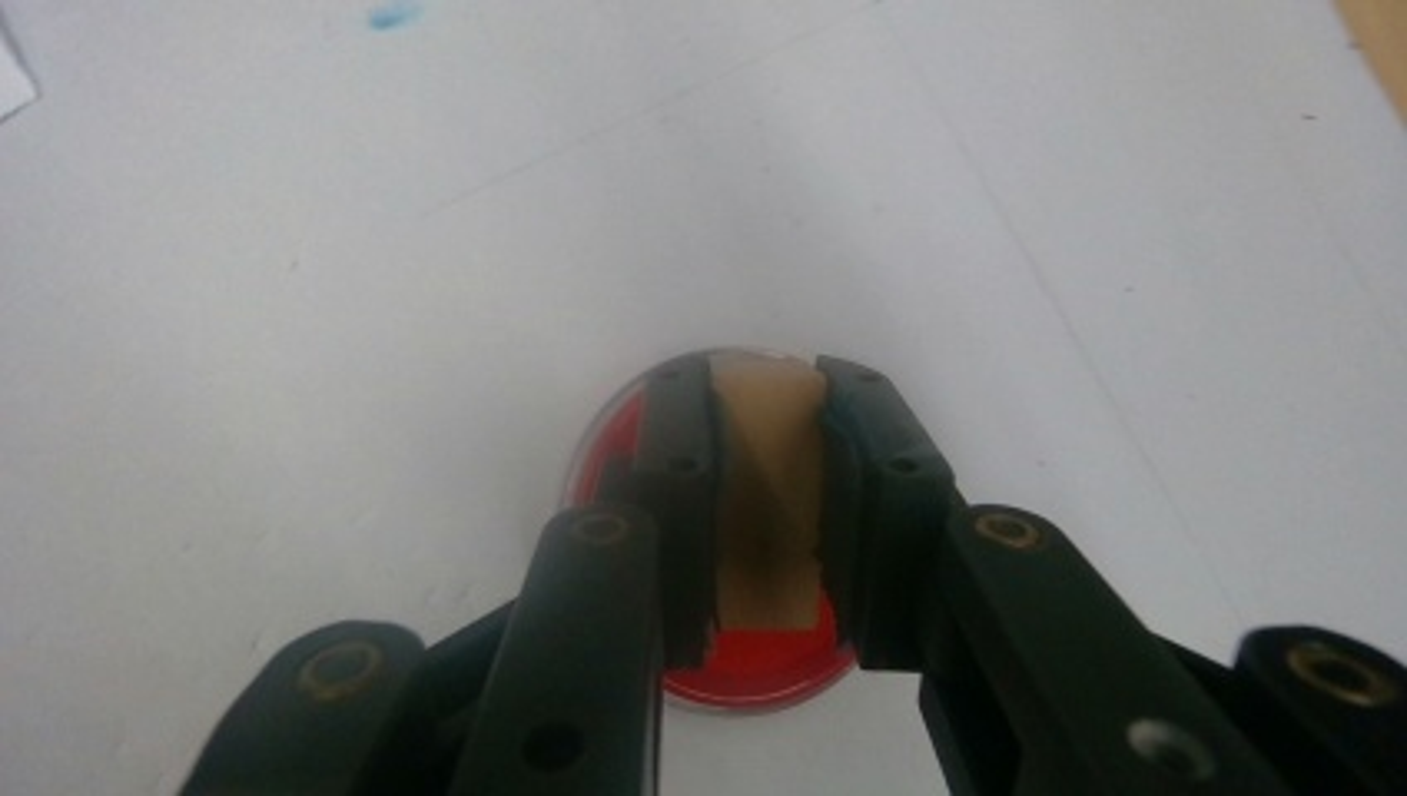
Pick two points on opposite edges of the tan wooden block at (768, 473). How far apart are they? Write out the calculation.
Physical size ≈ 4.0 cm
Endpoints: (768, 356), (768, 631)
Apparent size = 631 − 356 = 275 px
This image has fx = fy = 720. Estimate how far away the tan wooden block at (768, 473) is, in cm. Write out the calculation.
Distance = focal length × physical size ÷ apparent size = 720 × 4.0 ÷ 275 = 10.5 cm
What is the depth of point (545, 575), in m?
0.07
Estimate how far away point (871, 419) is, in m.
0.09
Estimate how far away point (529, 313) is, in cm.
16.8
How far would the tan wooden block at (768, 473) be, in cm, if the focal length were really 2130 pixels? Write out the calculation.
Distance = focal length × physical size ÷ apparent size = 2130 × 4.0 ÷ 275 = 31.0 cm
